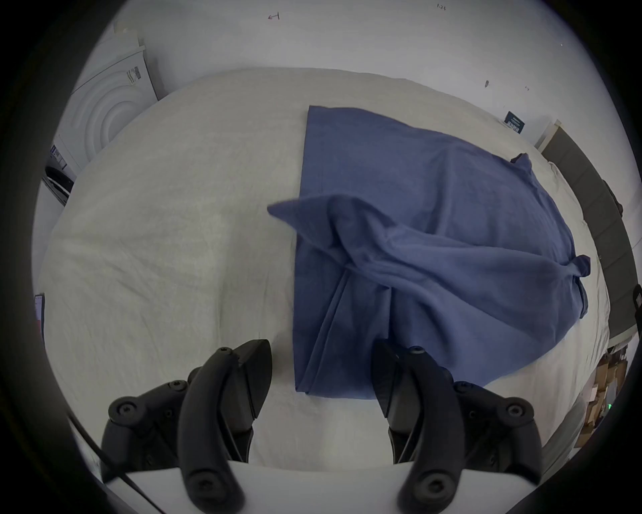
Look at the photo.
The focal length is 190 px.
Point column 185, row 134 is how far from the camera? 20.8 cm
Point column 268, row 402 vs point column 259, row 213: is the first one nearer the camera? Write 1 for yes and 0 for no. 1
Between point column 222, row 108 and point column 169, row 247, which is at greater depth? point column 222, row 108
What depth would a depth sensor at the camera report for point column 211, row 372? 6.6 cm
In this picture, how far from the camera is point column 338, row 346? 13.0 cm
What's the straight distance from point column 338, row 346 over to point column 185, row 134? 35.7 cm
